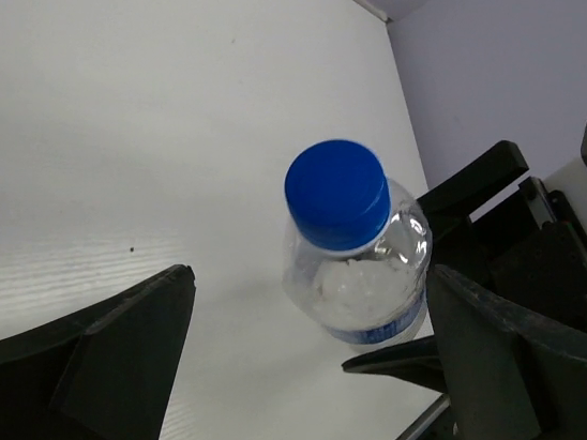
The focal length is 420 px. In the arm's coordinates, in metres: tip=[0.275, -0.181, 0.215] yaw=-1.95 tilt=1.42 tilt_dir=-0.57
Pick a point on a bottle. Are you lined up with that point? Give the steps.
Bottle: pixel (358, 234)
Spot straight below the gripper: (310, 270)
Gap right in the image ≈ -0.017 m, ignoring height (the point only appears right of the landing spot because of the viewpoint)
Gap up in the image ≈ -0.001 m
Image right, in the arm's axes = (cos(yaw), sin(yaw)) = (cos(-1.95), sin(-1.95)) = (-0.370, -0.929)
Image up, in the arm's axes = (-sin(yaw), cos(yaw)) = (0.929, -0.370)
Move = gap right * image right + gap up * image up = -0.017 * (-0.370, -0.929) + (-0.001) * (0.929, -0.370) = (0.005, 0.016) m
Target = tip + move = (0.275, -0.181) + (0.005, 0.016) = (0.280, -0.165) m
Length of the move = sqrt(0.005^2 + 0.016^2) = 0.017 m
Lined up (within 0.02 m)? 0.017 < 0.02, so yes
